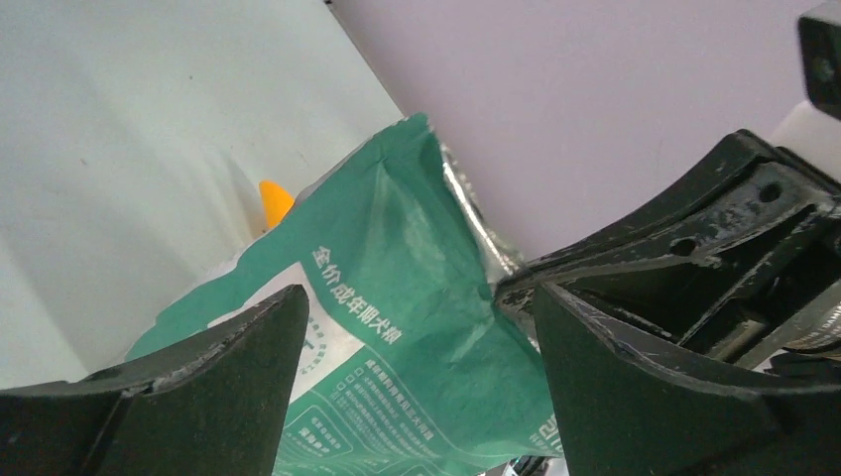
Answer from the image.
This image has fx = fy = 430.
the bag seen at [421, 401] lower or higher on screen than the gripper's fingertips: lower
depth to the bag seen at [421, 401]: 20.2 centimetres
